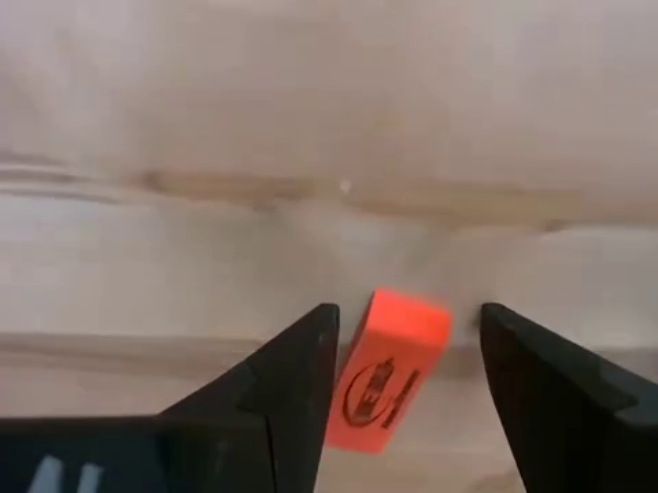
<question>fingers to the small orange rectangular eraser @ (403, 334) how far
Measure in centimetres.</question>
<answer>0.6 centimetres</answer>
